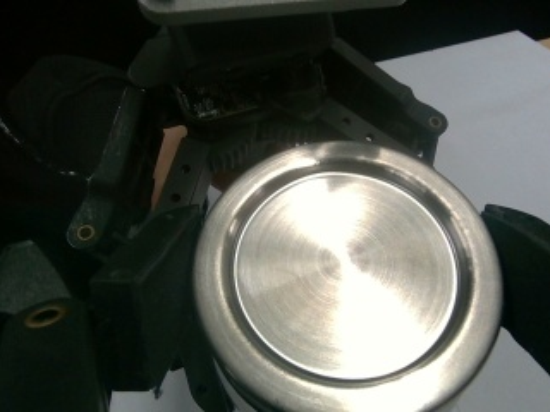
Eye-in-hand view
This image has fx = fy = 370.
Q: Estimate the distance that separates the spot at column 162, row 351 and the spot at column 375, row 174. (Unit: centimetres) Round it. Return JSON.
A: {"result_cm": 6}
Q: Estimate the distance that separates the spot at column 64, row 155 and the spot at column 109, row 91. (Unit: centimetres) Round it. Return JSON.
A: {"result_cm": 5}
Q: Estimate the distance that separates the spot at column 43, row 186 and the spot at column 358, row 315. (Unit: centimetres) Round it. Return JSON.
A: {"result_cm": 24}
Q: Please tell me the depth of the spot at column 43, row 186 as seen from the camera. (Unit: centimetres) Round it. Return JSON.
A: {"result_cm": 24}
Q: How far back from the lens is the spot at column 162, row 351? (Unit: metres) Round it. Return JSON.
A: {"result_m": 0.07}
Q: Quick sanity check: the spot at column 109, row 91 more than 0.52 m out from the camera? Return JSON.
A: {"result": false}
